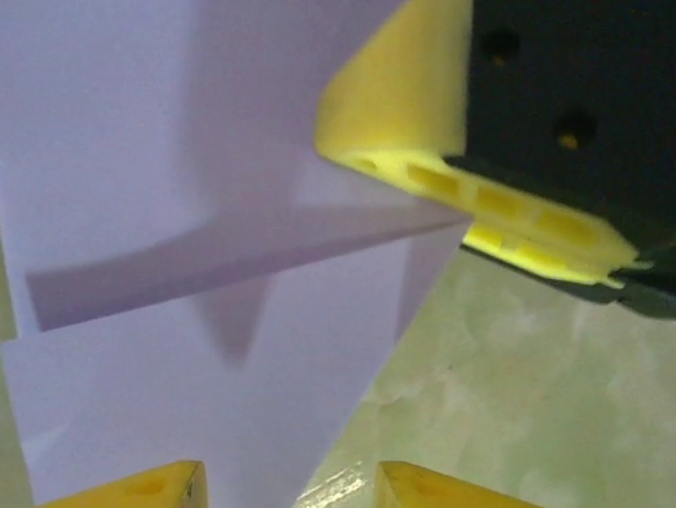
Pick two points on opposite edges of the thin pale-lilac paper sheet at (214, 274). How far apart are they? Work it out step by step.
Actual span ≈ 10.3 cm
Opposite edges: (11, 299), (458, 245)
Span in the image = √((458 − 11)² + (299 − 245)²) = 450 px
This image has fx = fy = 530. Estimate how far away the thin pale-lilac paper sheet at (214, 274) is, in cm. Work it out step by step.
Depth = focal length × actual span / span in the image = 530 × 10.3 / 450 = 12.1 cm
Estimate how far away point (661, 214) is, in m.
0.071
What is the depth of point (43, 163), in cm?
12.1
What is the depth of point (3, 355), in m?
0.115
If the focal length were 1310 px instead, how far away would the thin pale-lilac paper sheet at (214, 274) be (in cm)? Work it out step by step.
Depth = focal length × actual span / span in the image = 1310 × 10.3 / 450 = 30.0 cm
